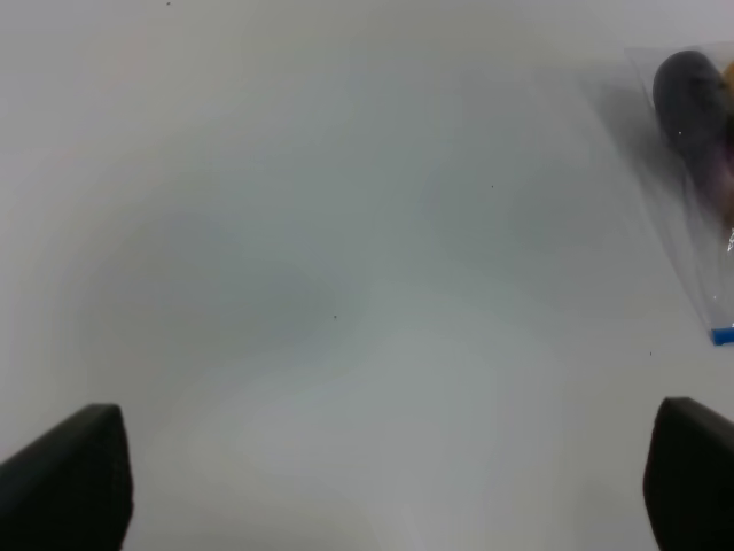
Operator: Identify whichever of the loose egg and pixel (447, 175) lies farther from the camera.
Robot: can't see any loose egg
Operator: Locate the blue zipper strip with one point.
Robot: (723, 335)
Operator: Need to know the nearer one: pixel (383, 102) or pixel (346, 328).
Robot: pixel (346, 328)
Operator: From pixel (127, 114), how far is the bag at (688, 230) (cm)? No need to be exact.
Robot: 34
